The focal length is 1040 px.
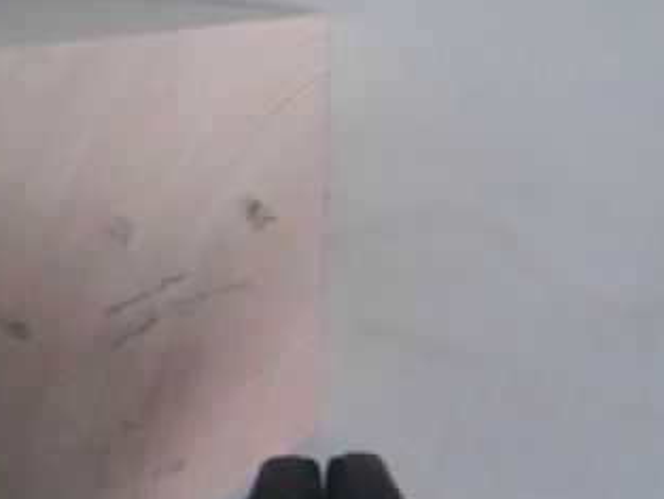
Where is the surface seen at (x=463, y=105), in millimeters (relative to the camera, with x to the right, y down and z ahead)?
(21, -23, 166)

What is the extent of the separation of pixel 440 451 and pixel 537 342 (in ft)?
0.098

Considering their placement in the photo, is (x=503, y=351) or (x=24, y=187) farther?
(x=503, y=351)

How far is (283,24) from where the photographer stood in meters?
0.159

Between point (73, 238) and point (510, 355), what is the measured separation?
0.077 m

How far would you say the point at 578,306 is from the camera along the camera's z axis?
16.4cm

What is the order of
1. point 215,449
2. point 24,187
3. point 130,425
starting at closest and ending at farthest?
point 24,187 < point 130,425 < point 215,449

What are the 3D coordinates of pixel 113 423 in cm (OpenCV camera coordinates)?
(-3.1, 2.4, 14.6)

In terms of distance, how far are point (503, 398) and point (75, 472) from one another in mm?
72

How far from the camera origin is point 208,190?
15.2cm

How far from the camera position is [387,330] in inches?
7.28

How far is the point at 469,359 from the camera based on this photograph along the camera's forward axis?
0.177 m

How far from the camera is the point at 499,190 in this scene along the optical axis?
166mm

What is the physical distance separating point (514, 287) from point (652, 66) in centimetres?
4.1

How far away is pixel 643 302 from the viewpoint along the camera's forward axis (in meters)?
0.158

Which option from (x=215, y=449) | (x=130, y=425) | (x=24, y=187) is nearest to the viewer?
(x=24, y=187)

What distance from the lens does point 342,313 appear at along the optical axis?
189 millimetres

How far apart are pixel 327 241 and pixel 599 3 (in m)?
0.062

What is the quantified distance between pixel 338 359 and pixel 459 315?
1.08 inches

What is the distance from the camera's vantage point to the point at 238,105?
15.3 centimetres

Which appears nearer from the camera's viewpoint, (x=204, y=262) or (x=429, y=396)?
(x=204, y=262)

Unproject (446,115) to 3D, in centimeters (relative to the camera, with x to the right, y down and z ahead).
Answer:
(1.8, -2.1, 16.8)
